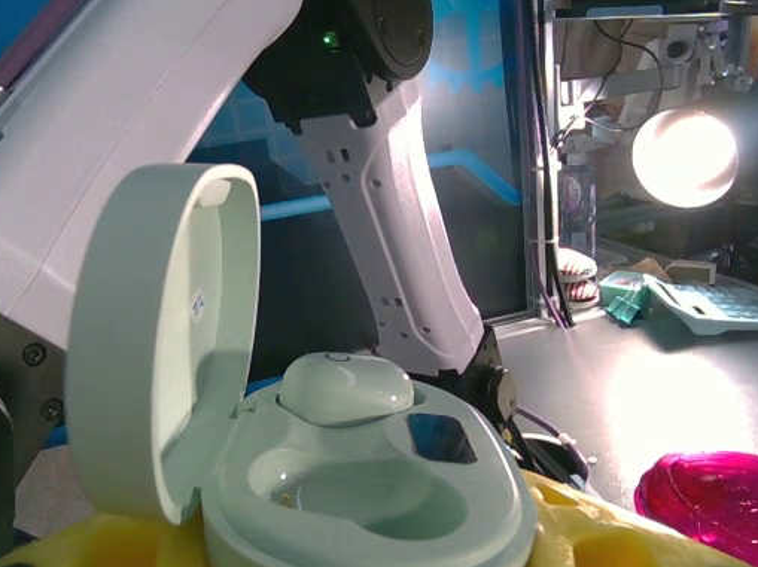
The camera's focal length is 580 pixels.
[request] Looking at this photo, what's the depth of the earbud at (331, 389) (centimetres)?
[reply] The depth is 8.3 cm.
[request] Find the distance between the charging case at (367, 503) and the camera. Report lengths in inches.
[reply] About 2.7 in from the camera.
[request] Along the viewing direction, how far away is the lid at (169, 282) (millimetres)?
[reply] Close to 58 mm.
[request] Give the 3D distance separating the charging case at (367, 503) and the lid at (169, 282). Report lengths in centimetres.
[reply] ~3.5 cm
